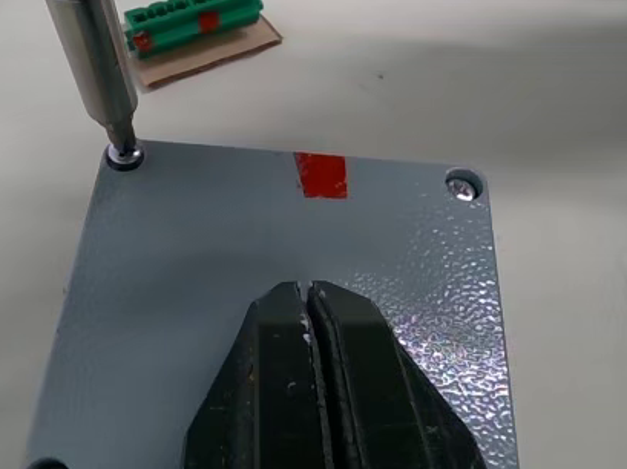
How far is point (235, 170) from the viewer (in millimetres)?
114

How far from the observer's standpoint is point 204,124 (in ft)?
0.634

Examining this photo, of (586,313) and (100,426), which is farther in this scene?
(586,313)

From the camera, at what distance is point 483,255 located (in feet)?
0.376

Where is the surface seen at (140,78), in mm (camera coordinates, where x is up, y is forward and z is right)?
(51, 195, -57)

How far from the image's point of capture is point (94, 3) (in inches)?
3.33

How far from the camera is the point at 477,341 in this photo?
0.344ft

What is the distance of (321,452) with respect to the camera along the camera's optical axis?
0.061 metres

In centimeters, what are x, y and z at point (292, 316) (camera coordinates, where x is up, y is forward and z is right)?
(-1.2, 8.8, -0.3)

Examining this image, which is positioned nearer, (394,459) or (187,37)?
(394,459)

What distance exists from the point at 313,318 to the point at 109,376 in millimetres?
33

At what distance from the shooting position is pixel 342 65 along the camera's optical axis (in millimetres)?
216

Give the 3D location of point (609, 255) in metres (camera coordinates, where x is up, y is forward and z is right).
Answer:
(-0.006, 0.186, 0.086)

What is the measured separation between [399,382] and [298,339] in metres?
0.015

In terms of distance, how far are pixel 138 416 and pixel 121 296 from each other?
0.067 feet

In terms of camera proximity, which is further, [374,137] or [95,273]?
[374,137]

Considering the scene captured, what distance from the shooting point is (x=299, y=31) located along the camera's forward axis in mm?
222

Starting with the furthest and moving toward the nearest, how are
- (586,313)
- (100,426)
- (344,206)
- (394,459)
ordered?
(586,313)
(344,206)
(100,426)
(394,459)

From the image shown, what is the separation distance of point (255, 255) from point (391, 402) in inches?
1.80

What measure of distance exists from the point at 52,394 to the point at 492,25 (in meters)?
0.208

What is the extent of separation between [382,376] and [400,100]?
0.154 meters

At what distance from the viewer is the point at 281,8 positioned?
228 mm

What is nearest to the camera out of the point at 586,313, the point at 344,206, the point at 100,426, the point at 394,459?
the point at 394,459
